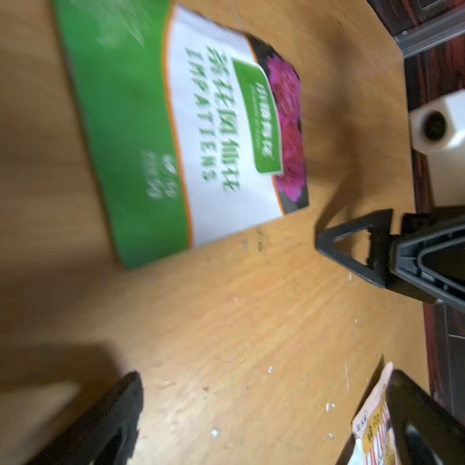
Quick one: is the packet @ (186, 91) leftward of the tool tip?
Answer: yes
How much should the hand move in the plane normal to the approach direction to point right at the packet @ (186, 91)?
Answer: left by 0.033 metres, then up by 0.089 metres
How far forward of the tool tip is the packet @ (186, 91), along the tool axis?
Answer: 0.072 metres
